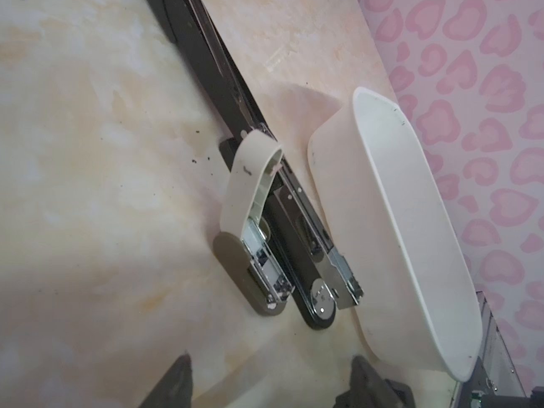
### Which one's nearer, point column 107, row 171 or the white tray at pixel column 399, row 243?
Point column 107, row 171, by the look of it.

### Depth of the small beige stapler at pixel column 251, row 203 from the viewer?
It's about 14cm away.

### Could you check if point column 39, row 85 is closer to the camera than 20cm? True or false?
true

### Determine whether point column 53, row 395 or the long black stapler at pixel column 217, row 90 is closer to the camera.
That would be point column 53, row 395.

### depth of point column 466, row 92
Point column 466, row 92 sits about 59cm away.

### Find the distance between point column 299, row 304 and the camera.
Close to 21cm.

